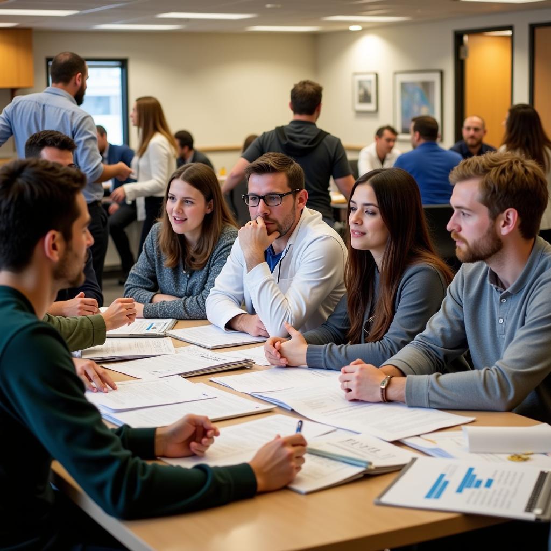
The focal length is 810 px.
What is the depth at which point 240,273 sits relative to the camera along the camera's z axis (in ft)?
9.98

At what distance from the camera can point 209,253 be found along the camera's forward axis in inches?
130

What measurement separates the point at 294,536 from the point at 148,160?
534 centimetres

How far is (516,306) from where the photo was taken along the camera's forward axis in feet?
6.68

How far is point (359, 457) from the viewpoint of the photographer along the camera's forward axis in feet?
5.32

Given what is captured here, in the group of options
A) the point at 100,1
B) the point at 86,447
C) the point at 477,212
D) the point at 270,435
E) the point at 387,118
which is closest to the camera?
the point at 86,447

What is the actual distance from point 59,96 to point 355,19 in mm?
5315

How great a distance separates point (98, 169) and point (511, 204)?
2.97 meters

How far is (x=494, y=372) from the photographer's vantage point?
192 cm

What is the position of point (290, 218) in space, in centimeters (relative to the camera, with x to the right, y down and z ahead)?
(5, -20, 291)

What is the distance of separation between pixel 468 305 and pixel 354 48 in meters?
9.07

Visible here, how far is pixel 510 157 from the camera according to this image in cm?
209

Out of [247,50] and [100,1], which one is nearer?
[100,1]

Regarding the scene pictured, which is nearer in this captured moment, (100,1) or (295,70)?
(100,1)

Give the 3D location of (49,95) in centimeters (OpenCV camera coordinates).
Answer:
(-126, -100, 453)

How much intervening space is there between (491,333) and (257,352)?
752 mm

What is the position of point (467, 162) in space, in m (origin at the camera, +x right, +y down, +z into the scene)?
(0.50, -0.29, 2.12)

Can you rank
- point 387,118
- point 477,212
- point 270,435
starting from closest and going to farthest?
1. point 270,435
2. point 477,212
3. point 387,118

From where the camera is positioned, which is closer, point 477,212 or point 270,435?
point 270,435

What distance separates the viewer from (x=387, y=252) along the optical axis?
8.02 feet

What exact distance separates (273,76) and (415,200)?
9.00 meters

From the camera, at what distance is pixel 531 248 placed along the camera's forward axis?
6.73ft

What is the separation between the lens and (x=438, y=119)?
942cm
